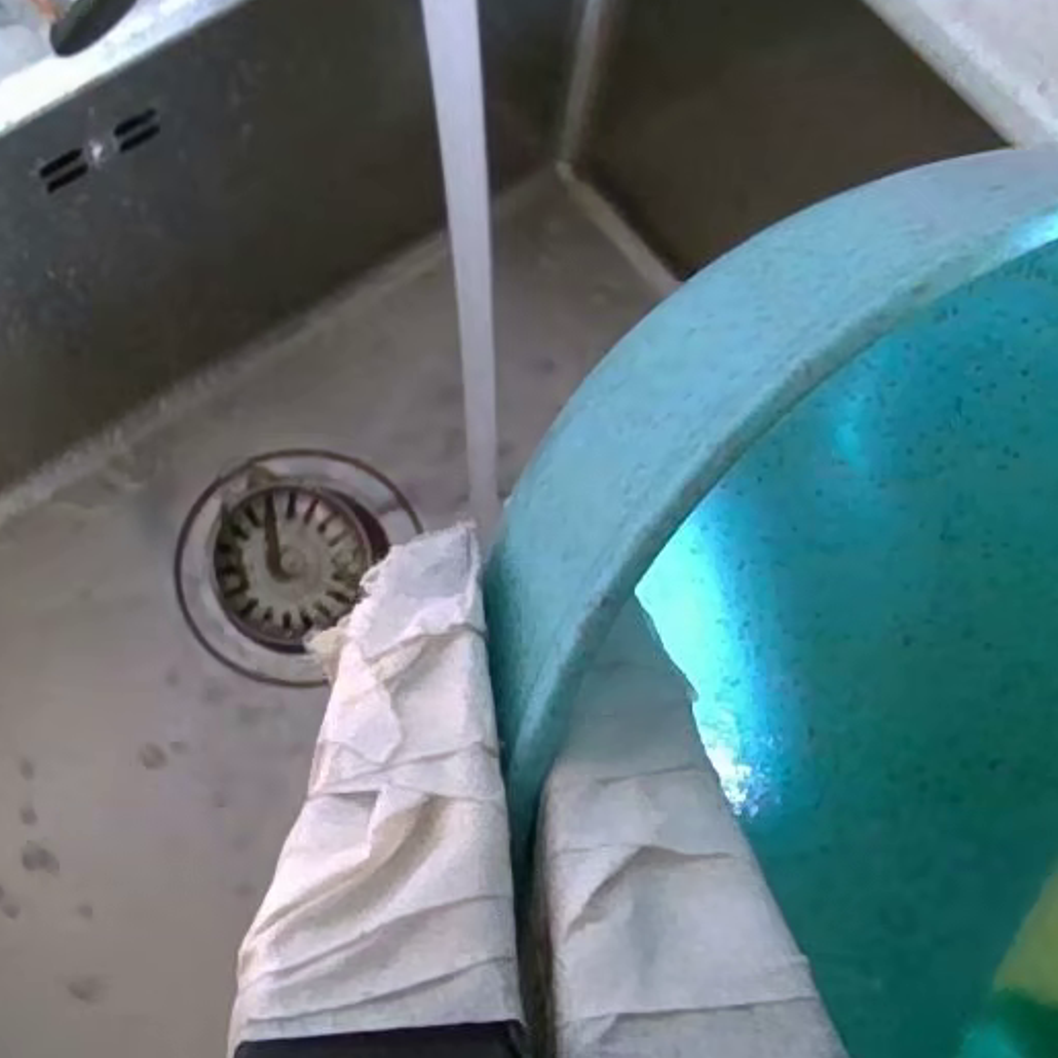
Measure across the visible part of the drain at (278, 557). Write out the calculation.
True size ≈ 11.5 cm
Edge pixels: (212, 656), (348, 456)
Size in pixels = √((348 − 212)² + (656 − 456)²) = 242 px
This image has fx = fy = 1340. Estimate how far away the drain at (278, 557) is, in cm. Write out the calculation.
Distance = focal length × true size / size in pixels = 1340 × 11.5 / 242 = 63.7 cm
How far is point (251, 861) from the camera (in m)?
0.57
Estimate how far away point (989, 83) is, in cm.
46.4
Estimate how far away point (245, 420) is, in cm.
63.8
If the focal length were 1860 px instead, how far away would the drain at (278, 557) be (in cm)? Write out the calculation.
Distance = focal length × true size / size in pixels = 1860 × 11.5 / 242 = 88.4 cm
